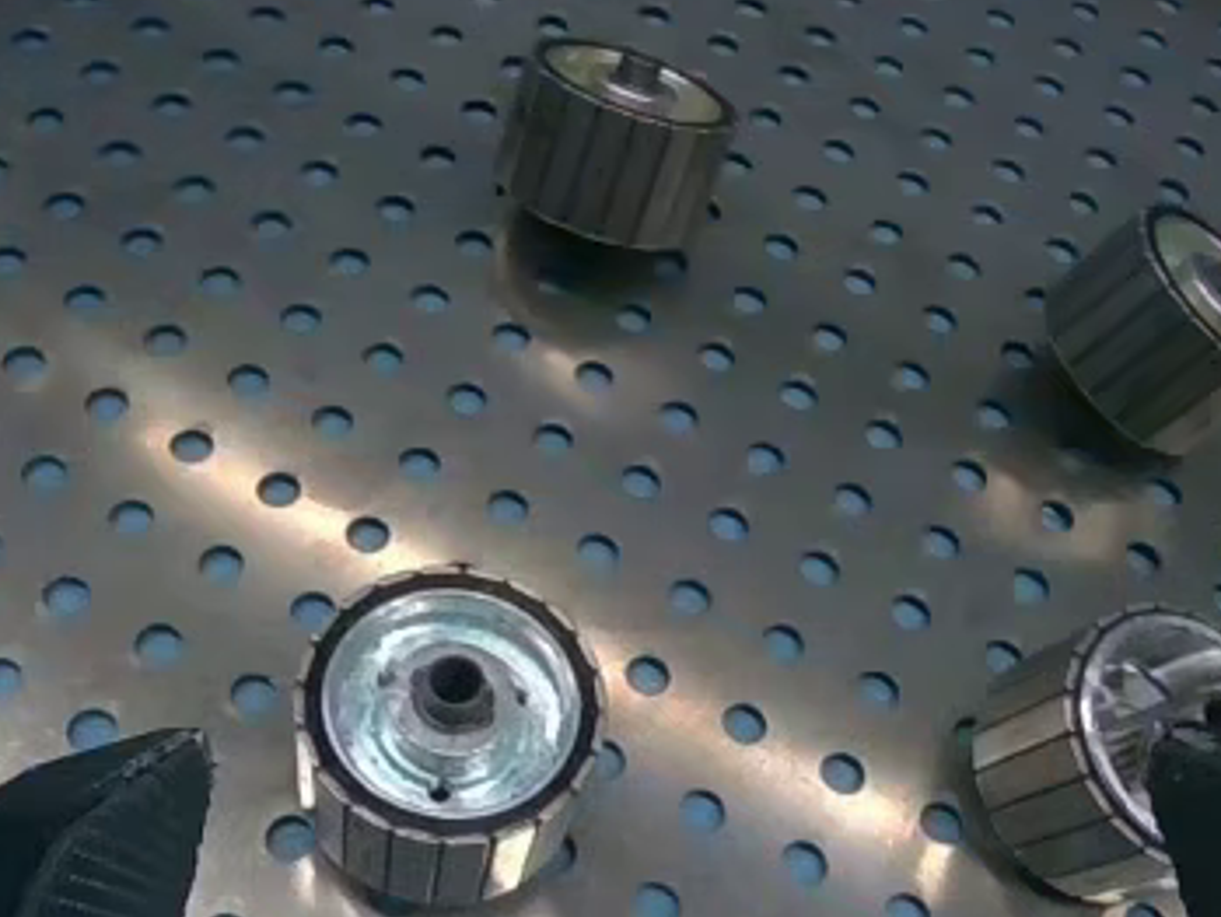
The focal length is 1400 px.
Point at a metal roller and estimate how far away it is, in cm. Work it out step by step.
Location: (1072, 722)
Endpoints: (1015, 856), (1209, 627)
Apparent size = √((1209 − 1015)² + (856 − 627)²) = 300 px
Physical size ≈ 4.3 cm
Depth = focal length × physical size / apparent size = 1400 × 4.3 / 300 = 20.1 cm
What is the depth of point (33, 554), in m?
0.206
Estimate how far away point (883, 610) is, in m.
0.227
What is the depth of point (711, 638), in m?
0.219
